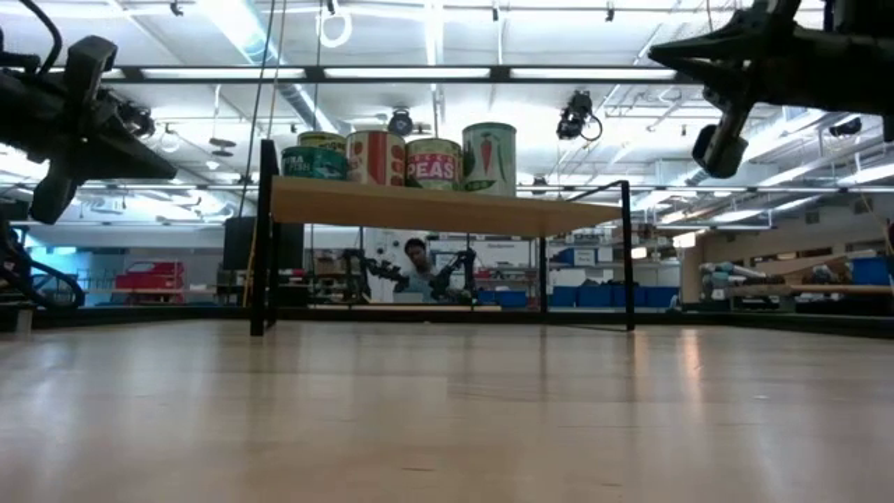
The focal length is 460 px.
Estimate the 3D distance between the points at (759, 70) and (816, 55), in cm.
3.5
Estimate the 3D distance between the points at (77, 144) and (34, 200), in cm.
6.4
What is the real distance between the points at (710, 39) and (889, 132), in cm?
17.1
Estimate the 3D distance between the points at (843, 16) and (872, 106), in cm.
8.0
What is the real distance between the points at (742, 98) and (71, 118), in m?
0.574
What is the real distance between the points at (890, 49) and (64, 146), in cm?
68.4
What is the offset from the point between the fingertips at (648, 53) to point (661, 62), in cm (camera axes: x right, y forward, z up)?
0.8, -0.5, -0.9
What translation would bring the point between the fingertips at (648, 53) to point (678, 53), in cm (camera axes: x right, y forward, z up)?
1.7, -1.2, -0.5
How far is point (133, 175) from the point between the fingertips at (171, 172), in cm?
3.3
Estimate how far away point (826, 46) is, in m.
0.338
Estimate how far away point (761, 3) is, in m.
0.389
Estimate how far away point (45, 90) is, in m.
0.414
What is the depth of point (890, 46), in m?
0.339
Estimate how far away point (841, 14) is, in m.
0.373
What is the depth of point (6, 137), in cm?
38.8
